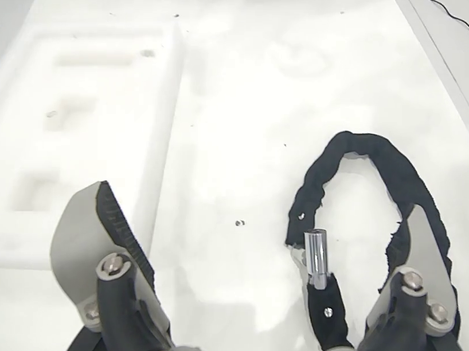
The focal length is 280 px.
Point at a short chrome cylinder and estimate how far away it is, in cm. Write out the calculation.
Position in the image: (315, 251)
Edges: (314, 229), (320, 290)
Size in pixels = √((320 - 314)² + (290 - 229)²) = 61 px
Physical size ≈ 5.0 cm
Distance = focal length × physical size / size in pixels = 280 × 5.0 / 61 = 23.0 cm
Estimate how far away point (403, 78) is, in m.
0.366
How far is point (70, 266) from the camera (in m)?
0.084
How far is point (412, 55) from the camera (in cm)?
38.6
